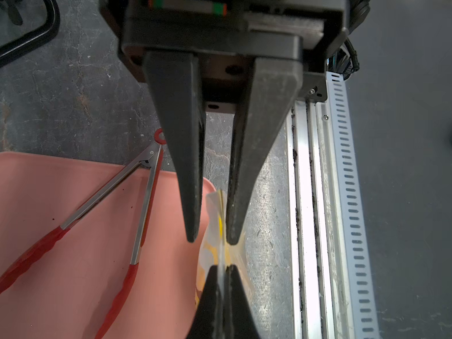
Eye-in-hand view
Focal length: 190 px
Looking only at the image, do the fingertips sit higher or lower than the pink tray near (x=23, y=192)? In the image, the fingertips appear lower than the pink tray near (x=23, y=192).
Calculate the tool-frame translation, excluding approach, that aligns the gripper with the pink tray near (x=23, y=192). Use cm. Shift 25.6cm left and 5.1cm down.
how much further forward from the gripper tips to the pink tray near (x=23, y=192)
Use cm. That'd be 14.6cm.
